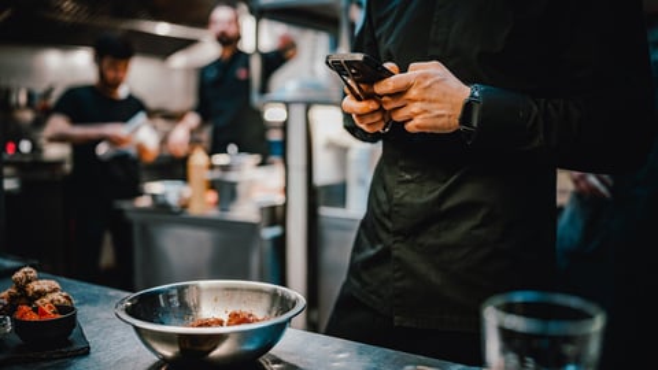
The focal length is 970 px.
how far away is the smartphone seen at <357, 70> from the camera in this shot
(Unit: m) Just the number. 1.324
